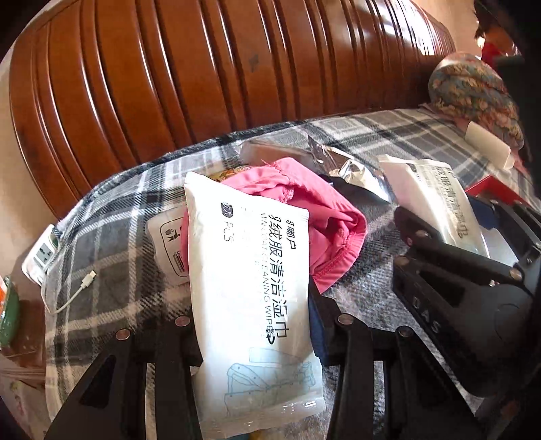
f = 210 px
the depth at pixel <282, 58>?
about 31.9 centimeters
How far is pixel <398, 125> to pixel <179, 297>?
about 54.2 centimeters
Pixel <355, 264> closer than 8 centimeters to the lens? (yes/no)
no
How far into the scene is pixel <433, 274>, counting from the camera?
about 7.2 centimeters
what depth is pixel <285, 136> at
about 37.4 centimeters
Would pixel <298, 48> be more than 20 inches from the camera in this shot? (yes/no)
no
